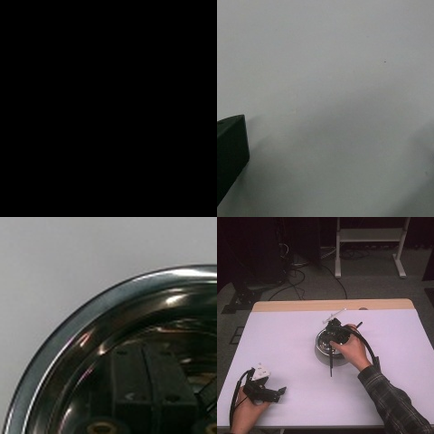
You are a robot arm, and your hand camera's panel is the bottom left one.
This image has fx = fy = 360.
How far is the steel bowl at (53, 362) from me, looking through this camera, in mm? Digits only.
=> 122
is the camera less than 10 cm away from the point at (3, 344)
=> no
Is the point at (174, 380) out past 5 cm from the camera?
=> yes
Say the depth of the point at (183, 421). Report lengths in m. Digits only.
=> 0.074
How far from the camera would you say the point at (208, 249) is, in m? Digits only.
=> 0.201
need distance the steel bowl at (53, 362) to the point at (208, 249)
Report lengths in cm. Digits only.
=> 12.1
